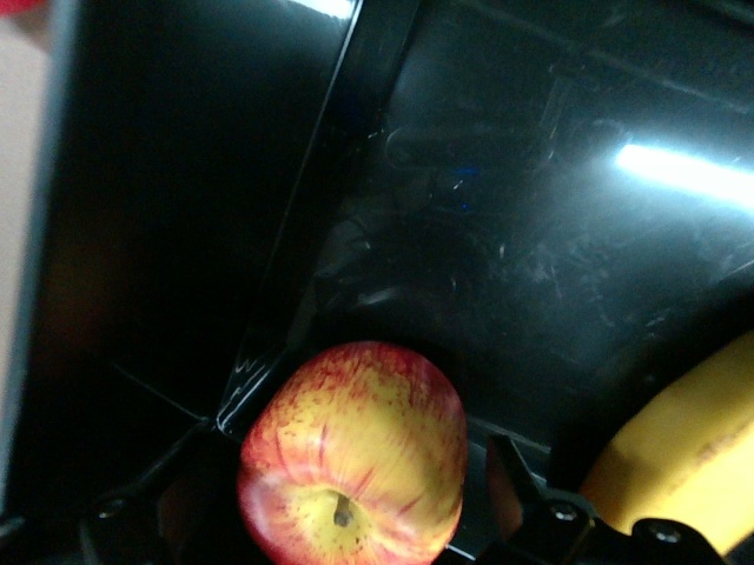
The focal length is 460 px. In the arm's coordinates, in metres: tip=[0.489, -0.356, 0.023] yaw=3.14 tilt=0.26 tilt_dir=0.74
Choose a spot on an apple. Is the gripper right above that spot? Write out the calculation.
Apple: at (351, 471)
Going straight down, the gripper lands at: (352, 460)
Error right in the picture ≈ 0.011 m
Error up in the picture ≈ 0.026 m, after correcting for the viewing angle (in raw pixels, the point is below the landing spot)
Picture right, in the arm's axes = (cos(yaw), sin(yaw)) = (cos(3.14), sin(3.14)) = (-1.000, 0.002)
Picture up, in the arm's axes = (-sin(yaw), cos(yaw)) = (-0.002, -1.000)
Move = error right * picture right + error up * picture up = 0.011 * (-1.000, 0.002) + 0.026 * (-0.002, -1.000) = (-0.011, -0.026) m
Target = tip + move = (0.489, -0.356) + (-0.011, -0.026) = (0.478, -0.382) m
Distance to move = sqrt((-0.011)^2 + (-0.026)^2) = 0.028 m
Lined up (within 0.02 m)? 0.028 >= 0.02, so no
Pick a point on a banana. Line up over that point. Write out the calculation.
Banana: at (679, 464)
Going straight down, the gripper lands at: (352, 460)
Error right in the picture ≈ 0.102 m
Error up in the picture ≈ 0.016 m
Picture right, in the arm's axes = (cos(yaw), sin(yaw)) = (cos(3.14), sin(3.14)) = (-1.000, 0.002)
Picture up, in the arm's axes = (-sin(yaw), cos(yaw)) = (-0.002, -1.000)
Move = error right * picture right + error up * picture up = 0.102 * (-1.000, 0.002) + 0.016 * (-0.002, -1.000) = (-0.102, -0.016) m
Target = tip + move = (0.489, -0.356) + (-0.102, -0.016) = (0.387, -0.372) m
Distance to move = sqrt((-0.102)^2 + (-0.016)^2) = 0.103 m
Already lined up (within 0.02 m)? 0.103 >= 0.02, so no
